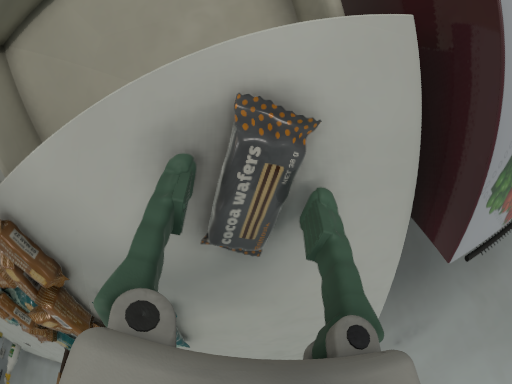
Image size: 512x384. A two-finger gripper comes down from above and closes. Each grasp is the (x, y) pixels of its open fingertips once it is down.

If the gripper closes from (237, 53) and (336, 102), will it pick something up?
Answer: No

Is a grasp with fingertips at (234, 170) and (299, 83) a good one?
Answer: No

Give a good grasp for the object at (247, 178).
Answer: [[203, 161], [296, 185]]

